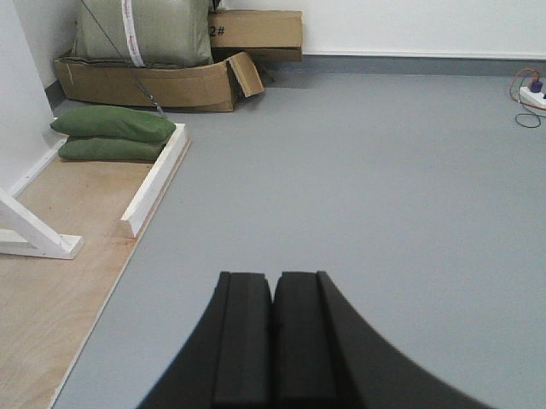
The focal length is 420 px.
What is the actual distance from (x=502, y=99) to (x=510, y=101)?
1.81 inches

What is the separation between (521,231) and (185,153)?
4.457 ft

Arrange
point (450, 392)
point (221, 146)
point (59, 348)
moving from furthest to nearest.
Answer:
point (221, 146) > point (59, 348) > point (450, 392)

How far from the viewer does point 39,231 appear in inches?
52.45

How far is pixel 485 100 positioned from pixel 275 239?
1.532m

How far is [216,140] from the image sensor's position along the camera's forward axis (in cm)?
200.2

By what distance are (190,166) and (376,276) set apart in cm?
92.4

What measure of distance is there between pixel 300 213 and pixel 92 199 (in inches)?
31.47

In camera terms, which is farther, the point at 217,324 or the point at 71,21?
the point at 71,21

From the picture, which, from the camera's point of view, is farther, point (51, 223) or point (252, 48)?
point (252, 48)

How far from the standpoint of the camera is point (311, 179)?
172.8 cm

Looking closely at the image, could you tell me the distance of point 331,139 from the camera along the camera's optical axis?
6.507 ft

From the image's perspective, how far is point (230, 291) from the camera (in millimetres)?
126

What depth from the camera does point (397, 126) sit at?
6.775ft

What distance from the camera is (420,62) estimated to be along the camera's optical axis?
251.4 cm

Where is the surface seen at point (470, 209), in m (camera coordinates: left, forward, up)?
(-0.731, 1.560, -0.064)

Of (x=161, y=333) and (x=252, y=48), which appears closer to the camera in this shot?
(x=161, y=333)

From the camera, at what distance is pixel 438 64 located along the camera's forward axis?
2.508 meters

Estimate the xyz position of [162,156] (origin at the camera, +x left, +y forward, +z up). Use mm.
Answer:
(441, 1720, 144)

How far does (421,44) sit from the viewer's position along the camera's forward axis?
8.080 feet

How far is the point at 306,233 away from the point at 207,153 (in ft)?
2.226

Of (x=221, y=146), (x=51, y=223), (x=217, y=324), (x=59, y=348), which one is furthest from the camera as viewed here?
(x=221, y=146)

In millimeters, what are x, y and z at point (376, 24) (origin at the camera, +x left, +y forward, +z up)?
(-600, 2421, 956)
